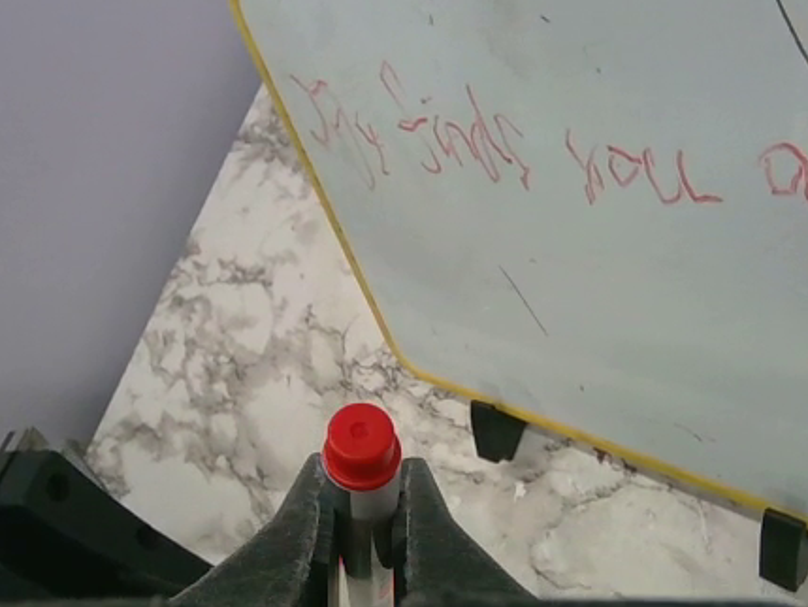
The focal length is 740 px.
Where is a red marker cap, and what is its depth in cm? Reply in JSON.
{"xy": [362, 453], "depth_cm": 9.9}
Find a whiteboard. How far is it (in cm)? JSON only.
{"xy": [660, 183], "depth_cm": 20.1}
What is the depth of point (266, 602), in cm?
8.0
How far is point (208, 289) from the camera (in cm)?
64.8
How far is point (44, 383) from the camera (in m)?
0.709
